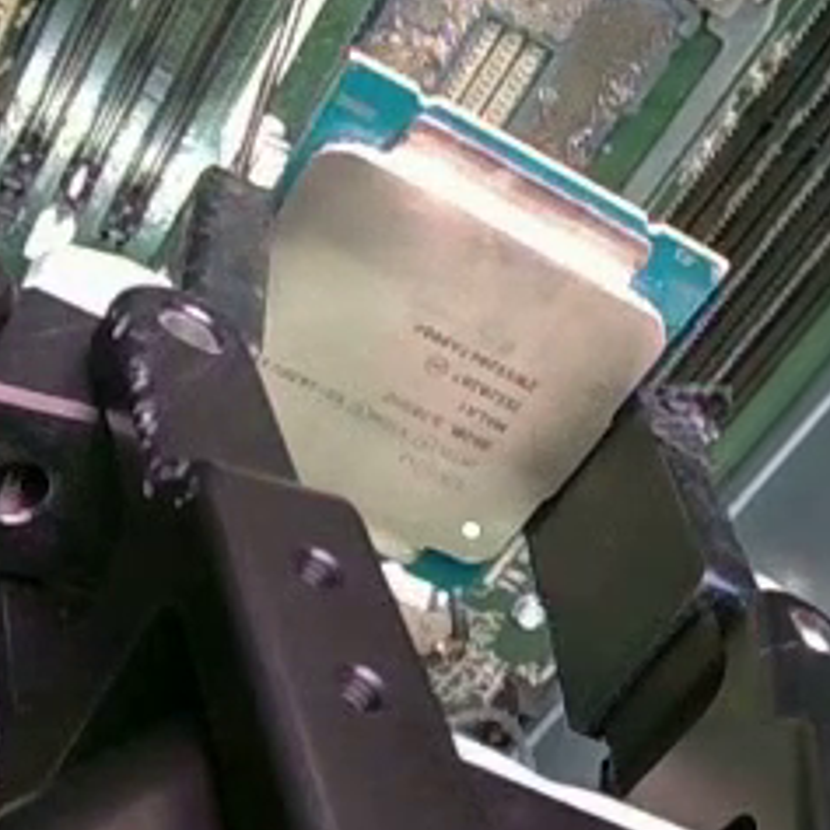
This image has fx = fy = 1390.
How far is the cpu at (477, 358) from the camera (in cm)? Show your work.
Actual size ≈ 4.2 cm
Opposite edges: (271, 240), (605, 432)
Size in pixels = √((605 − 271)² + (432 − 240)²) = 385 px
Distance from the camera = focal length × actual size ÷ size in pixels = 1390 × 4.2 ÷ 385 = 15.2 cm
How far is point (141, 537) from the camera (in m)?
0.093
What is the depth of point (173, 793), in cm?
7.3
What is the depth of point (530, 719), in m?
0.325
